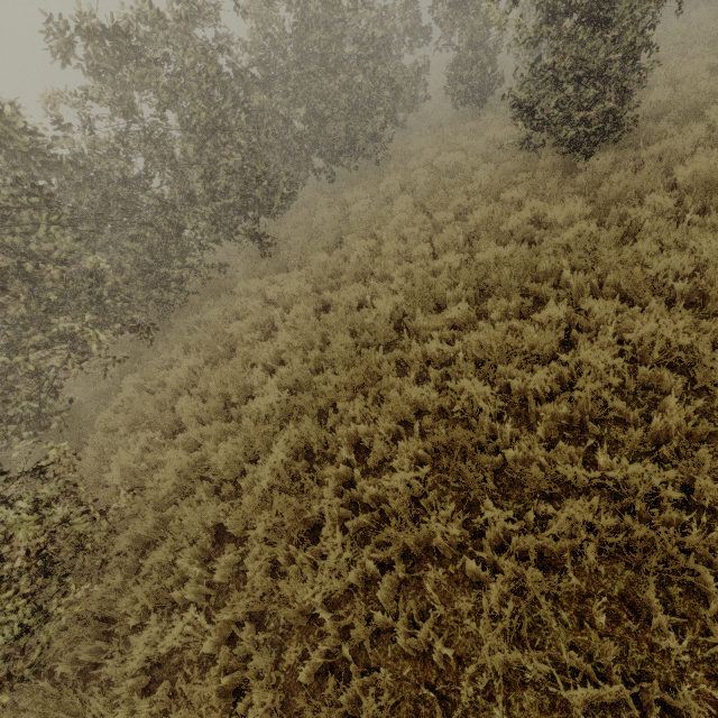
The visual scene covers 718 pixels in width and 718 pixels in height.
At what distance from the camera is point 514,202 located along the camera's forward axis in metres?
7.98

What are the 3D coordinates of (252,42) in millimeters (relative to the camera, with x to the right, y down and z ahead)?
(-3195, -9552, 10820)

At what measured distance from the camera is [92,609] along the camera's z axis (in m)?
4.12

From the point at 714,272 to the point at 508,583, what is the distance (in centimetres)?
463

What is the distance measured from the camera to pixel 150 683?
3.79 meters

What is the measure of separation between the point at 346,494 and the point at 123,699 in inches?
115

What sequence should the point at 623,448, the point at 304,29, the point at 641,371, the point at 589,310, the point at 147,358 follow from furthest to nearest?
the point at 304,29 → the point at 147,358 → the point at 589,310 → the point at 641,371 → the point at 623,448

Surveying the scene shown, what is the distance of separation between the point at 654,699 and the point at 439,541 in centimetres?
174

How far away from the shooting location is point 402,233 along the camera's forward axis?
8.76 meters

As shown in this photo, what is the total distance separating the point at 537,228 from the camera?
24.2 ft

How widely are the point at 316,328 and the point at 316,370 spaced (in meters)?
0.85

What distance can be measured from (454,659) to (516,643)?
1.77 feet

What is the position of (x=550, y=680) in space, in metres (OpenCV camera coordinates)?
(1.49, 2.51, 2.80)

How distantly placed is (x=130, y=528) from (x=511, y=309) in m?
6.54

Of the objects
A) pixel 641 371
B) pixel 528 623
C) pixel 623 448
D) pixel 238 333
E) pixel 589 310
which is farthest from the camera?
pixel 238 333

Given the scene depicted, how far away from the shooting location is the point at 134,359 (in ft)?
30.3

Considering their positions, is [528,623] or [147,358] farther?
[147,358]

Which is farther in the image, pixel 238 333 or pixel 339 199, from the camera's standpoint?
pixel 339 199

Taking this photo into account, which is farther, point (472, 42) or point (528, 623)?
point (472, 42)

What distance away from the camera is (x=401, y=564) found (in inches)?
134

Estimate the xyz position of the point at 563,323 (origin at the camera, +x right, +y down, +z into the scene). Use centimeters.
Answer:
(273, -47, 479)

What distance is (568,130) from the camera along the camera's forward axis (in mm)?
7953

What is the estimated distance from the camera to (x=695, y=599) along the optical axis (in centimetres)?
284
